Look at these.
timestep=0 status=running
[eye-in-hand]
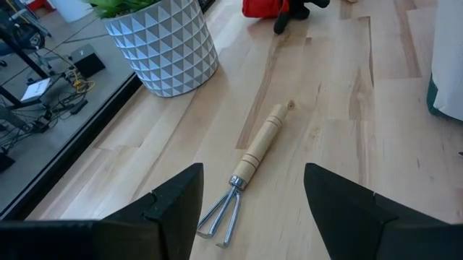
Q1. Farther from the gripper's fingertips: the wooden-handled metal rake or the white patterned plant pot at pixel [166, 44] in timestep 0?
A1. The white patterned plant pot.

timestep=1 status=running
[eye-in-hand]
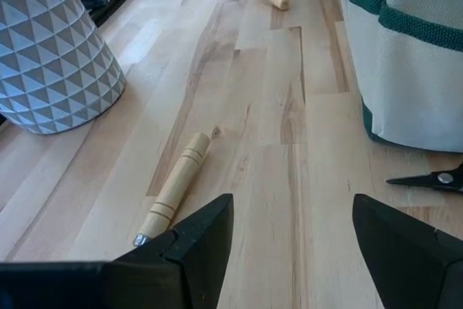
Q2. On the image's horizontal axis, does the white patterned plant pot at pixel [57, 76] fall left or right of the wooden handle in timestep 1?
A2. Left.

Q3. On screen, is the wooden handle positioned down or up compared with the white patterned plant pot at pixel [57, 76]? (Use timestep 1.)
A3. Down.

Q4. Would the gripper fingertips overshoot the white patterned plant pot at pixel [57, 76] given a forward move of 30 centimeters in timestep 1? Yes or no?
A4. Yes.

